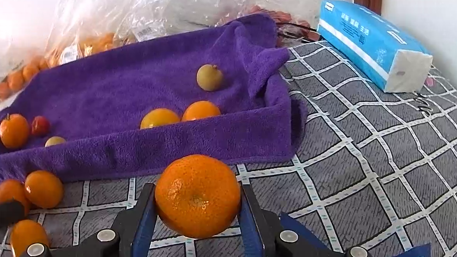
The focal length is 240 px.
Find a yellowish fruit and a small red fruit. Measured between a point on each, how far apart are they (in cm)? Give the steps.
Yellowish fruit: at (209, 75), depth ≈ 24.1 cm
Small red fruit: at (40, 126), depth ≈ 23.4 cm
Difference across the image ≈ 20.0 cm
Depth difference = 24.1 - 23.4 = 0.7 cm
Straight-line distance = √(difference across the image² + depth difference²) = √(20.0² + 0.7²) = 20.0 cm
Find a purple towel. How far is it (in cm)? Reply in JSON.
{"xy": [94, 100], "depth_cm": 28.2}
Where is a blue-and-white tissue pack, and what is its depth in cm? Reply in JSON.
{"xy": [388, 54], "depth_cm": 17.7}
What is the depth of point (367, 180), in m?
0.127
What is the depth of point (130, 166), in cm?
17.8
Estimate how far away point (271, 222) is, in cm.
8.6
